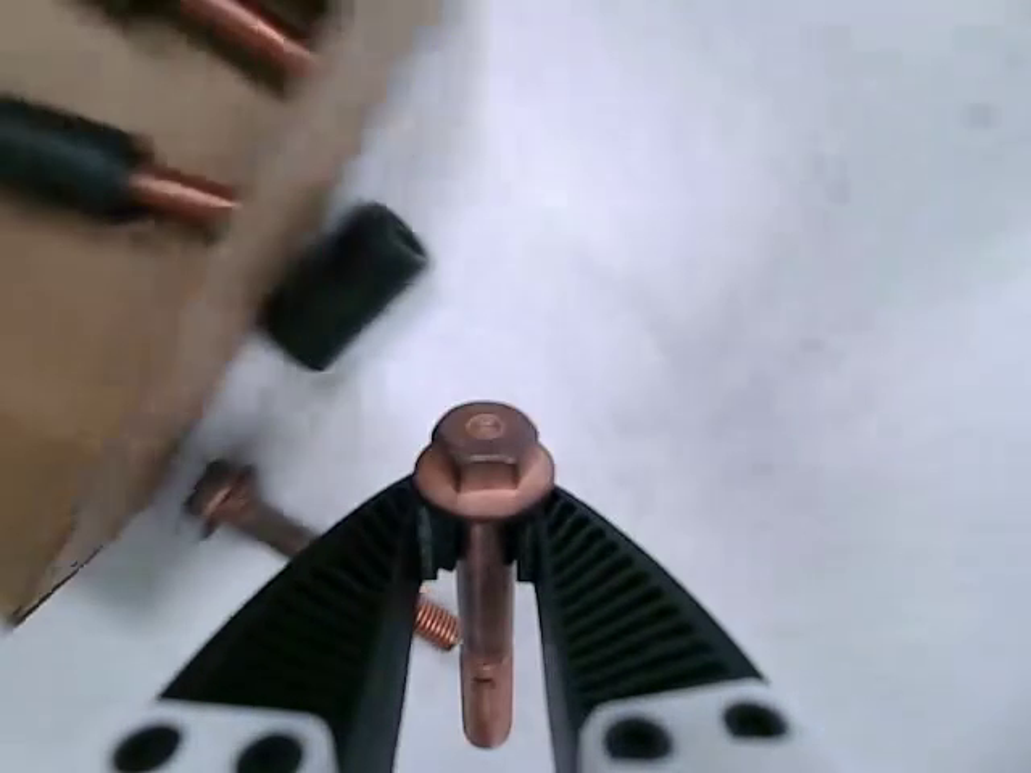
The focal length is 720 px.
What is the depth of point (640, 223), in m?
0.160
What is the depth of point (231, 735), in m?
0.073
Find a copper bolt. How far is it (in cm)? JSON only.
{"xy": [482, 548], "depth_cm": 11.6}
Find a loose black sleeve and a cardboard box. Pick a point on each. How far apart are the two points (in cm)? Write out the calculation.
Loose black sleeve: pixel (345, 284), depth ≈ 15.4 cm
Cardboard box: pixel (97, 321), depth ≈ 17.4 cm
Offset across the image ≈ 6.4 cm
Depth offset = 17.4 - 15.4 = 2.0 cm
Total distance = √(offset across the image² + depth offset²) = √(6.4² + 2.0²) = 6.7 cm
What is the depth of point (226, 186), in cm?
15.9
